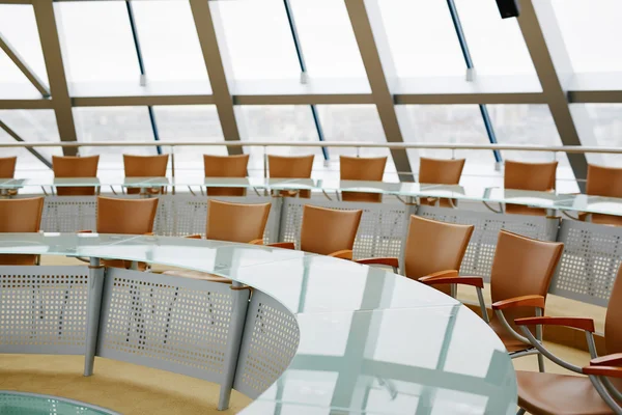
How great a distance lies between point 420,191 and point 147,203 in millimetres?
2273

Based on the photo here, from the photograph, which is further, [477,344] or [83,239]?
[83,239]

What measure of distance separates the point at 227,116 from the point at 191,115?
113cm

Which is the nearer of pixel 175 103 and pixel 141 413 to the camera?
pixel 141 413

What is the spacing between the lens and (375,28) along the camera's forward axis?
32.0 feet

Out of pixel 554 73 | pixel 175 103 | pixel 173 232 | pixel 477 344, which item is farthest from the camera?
pixel 175 103

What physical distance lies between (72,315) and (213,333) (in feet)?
3.42

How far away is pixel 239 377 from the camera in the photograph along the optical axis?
3.83 m

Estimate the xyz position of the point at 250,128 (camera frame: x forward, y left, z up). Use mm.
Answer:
(11961, 1042, 1362)

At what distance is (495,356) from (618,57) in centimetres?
778

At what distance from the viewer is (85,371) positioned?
4.53 metres

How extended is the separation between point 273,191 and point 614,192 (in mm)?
3118

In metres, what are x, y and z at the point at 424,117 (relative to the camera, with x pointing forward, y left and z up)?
(10.92, -1.78, 1.41)

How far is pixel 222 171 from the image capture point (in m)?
7.72

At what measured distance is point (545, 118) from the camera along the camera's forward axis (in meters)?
10.0

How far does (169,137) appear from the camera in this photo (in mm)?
12453

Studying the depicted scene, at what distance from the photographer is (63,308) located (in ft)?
14.5

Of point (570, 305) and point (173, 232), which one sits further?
point (173, 232)

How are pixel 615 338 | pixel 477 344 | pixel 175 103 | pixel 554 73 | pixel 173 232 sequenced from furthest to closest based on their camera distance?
pixel 175 103
pixel 554 73
pixel 173 232
pixel 615 338
pixel 477 344

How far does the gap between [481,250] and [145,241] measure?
8.28 feet

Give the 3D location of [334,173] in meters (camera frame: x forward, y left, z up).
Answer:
(11.75, -0.39, 0.57)

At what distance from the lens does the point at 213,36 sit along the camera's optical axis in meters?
10.4

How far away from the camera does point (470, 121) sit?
1066cm
